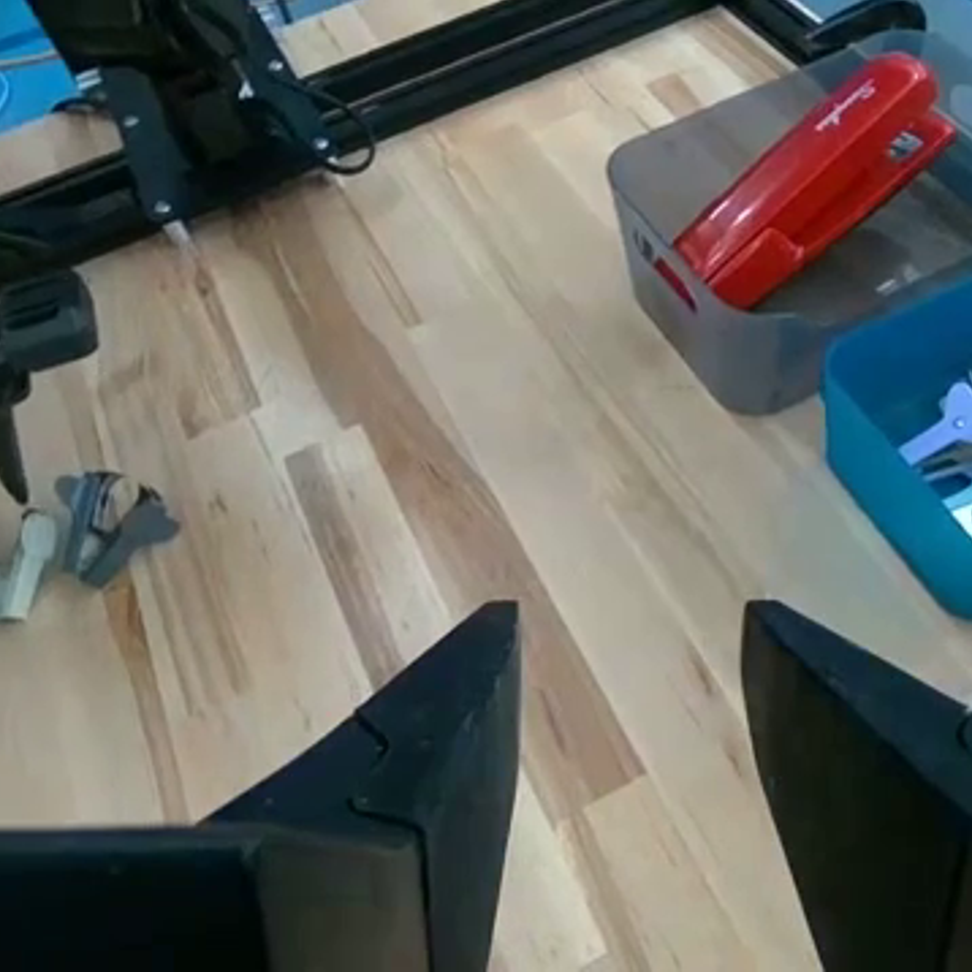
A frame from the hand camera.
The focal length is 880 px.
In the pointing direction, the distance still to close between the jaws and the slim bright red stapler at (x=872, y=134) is 36 centimetres.
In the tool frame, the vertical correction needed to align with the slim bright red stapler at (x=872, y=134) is 6 centimetres up.
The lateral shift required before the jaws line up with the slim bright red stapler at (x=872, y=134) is 14 centimetres right.
